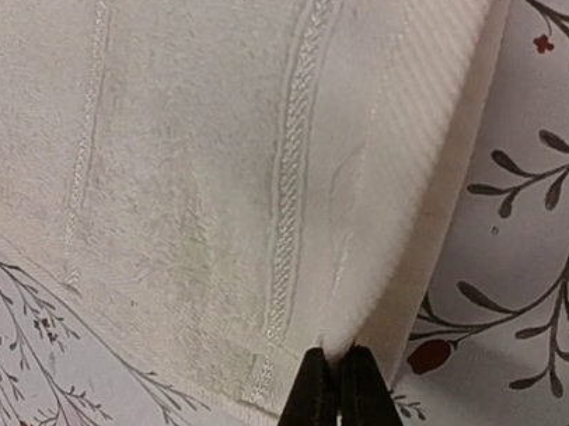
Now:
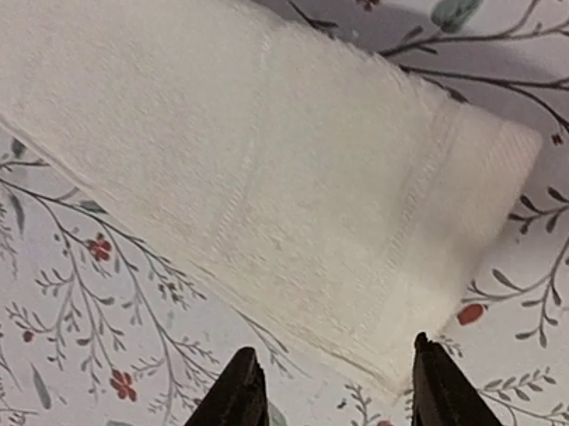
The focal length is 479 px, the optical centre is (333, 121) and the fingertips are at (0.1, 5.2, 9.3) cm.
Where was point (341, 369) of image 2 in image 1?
[256, 421]
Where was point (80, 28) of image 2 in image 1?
out of view
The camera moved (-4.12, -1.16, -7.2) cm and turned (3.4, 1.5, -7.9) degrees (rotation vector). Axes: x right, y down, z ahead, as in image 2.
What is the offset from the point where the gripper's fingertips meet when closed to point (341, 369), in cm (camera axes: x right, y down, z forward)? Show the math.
In image 1: (256, 421)
Lens distortion: too large to triangulate
Estimated depth ≈ 17.9 cm
Right of the camera ≈ 0.3 cm
Down from the camera ≈ 10.2 cm
Offset = (right, down, depth) - fingertips = (0.3, 10.2, 17.9) - (0.1, 5.2, 9.3) = (0.2, 5.0, 8.6) cm
Between the fingers? no
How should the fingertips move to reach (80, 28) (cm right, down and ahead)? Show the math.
In image 1: out of view, so can't triangulate
Estimated depth ≈ 23.9 cm
Right of the camera ≈ -14.1 cm
Down from the camera ≈ -5.2 cm
Offset = (right, down, depth) - fingertips = (-14.1, -5.2, 23.9) - (0.1, 5.2, 9.3) = (-14.2, -10.4, 14.6) cm
Between the fingers? no
